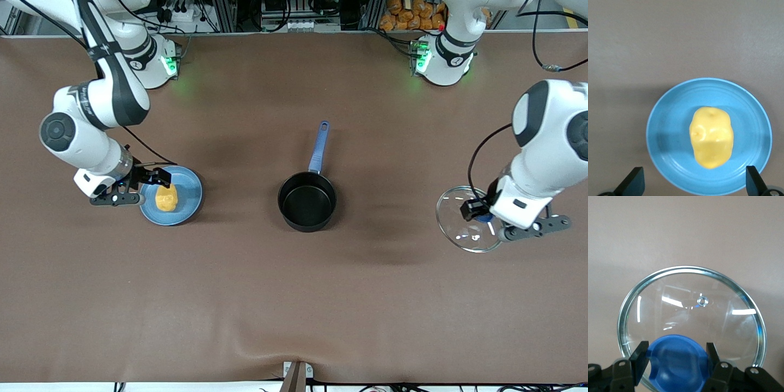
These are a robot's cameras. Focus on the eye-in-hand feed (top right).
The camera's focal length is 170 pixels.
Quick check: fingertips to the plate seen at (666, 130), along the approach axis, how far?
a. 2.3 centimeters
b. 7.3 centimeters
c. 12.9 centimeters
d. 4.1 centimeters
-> c
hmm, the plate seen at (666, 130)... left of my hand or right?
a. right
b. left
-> b
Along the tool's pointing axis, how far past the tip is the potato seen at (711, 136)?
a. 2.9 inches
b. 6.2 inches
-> a
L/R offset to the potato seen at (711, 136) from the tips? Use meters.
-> Right: 0.018 meters
